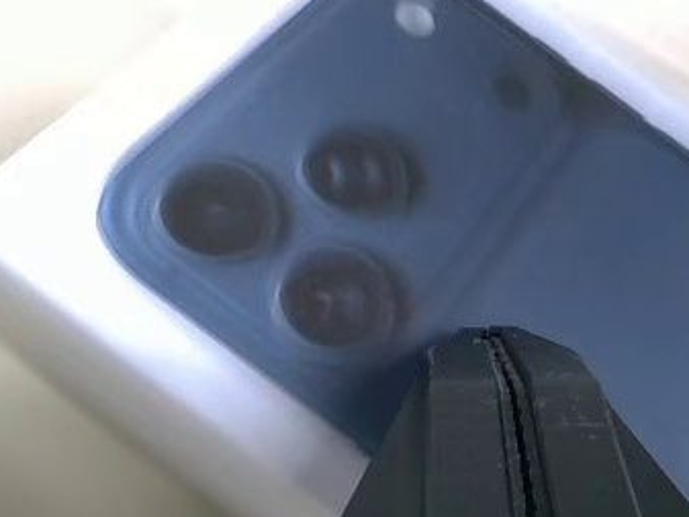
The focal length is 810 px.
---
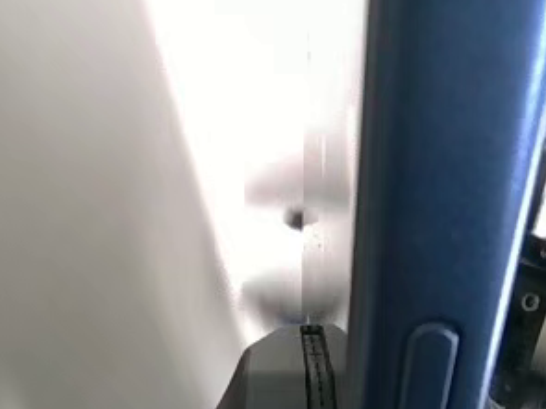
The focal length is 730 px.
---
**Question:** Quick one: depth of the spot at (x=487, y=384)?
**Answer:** 2.1 inches

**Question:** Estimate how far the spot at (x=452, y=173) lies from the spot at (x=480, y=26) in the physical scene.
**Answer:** 0.4 inches

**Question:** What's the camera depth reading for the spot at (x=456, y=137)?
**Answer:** 2.0 inches

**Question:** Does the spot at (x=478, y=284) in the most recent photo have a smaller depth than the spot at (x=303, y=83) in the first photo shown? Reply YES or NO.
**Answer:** YES

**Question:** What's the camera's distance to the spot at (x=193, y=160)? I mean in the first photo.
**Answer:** 4.2 inches

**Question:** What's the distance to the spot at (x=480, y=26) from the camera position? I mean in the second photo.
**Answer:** 1.9 inches

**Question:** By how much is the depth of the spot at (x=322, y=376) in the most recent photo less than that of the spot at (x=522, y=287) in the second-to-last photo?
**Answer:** 1.4 inches

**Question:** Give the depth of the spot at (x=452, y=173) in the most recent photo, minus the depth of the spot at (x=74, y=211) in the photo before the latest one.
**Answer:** -2.0 inches

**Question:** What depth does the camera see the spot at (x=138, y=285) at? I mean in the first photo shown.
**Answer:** 3.9 inches

